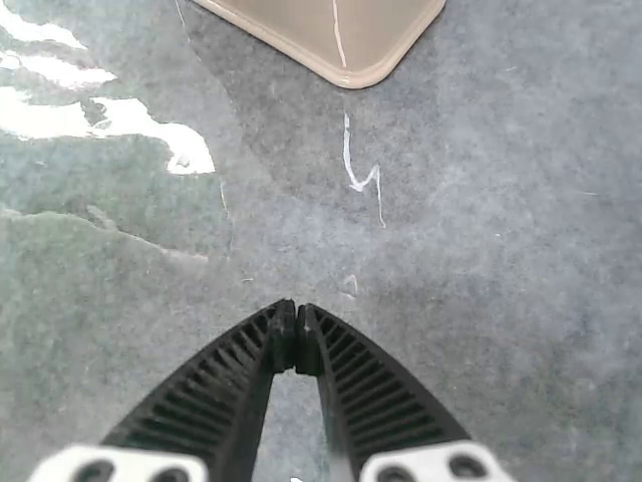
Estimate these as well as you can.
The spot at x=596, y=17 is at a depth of 0.198 metres.
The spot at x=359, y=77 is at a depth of 0.199 metres.
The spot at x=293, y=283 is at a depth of 0.180 metres.
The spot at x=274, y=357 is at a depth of 0.117 metres.
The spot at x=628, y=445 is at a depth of 0.148 metres.
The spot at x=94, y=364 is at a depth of 0.181 metres.
